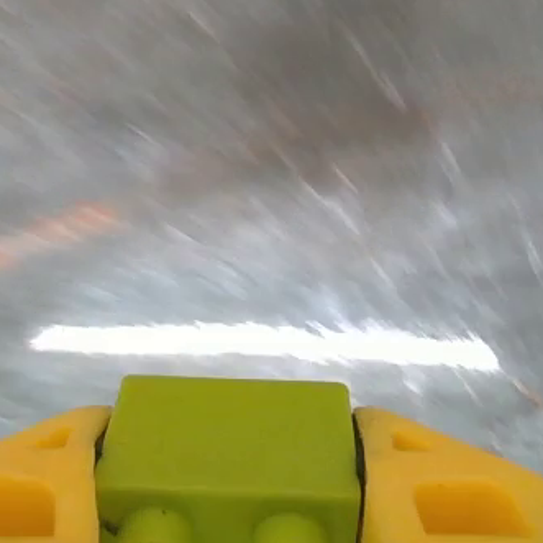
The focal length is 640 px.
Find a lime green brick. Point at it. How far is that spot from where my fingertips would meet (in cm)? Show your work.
Where the fingertips would meet: at (242, 444), depth ≈ 9.3 cm
Lime green brick: at (227, 486), depth ≈ 6.8 cm
Ahead = object depth - fingertip depth = 6.8 - 9.3 = -2.5 cm
Right of the fingertips ≈ -0.2 cm
Down from the fingertips ≈ -0.5 cm
Distance = √(ahead² + right² + down²) = √((-2.5)² + (-0.2)² + (-0.5)²) = 2.6 cm
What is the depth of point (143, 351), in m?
0.173
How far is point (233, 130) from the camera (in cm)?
15.2
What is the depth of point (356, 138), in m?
0.148
